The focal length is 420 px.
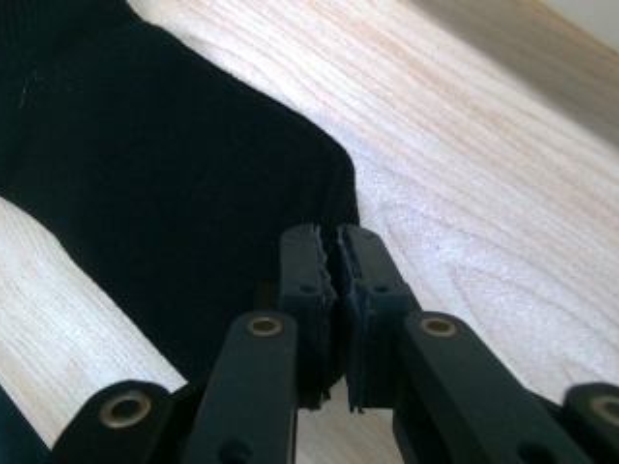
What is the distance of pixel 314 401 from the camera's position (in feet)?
0.248

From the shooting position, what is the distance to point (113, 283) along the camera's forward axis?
0.438 feet

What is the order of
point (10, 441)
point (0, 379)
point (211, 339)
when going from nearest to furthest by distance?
point (211, 339)
point (0, 379)
point (10, 441)

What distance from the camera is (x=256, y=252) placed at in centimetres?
12.5

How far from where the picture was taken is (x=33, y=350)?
0.467ft

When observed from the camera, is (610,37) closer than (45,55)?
Yes

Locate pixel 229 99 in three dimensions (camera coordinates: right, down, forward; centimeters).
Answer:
(-2.6, -4.3, 13.6)

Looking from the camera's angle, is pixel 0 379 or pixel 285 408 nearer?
pixel 285 408

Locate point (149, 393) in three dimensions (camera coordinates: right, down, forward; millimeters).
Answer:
(-22, 22, 57)

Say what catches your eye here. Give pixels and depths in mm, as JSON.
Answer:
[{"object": "sock", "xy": [173, 194], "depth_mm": 136}]

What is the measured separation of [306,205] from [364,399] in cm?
6.0

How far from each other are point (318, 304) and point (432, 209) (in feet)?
0.238

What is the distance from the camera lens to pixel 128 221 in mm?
137

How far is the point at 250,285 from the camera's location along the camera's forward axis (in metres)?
0.124

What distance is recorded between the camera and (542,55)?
13.5 cm

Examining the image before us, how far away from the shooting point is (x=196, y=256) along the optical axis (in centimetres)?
13.0

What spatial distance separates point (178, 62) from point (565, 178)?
0.130 meters
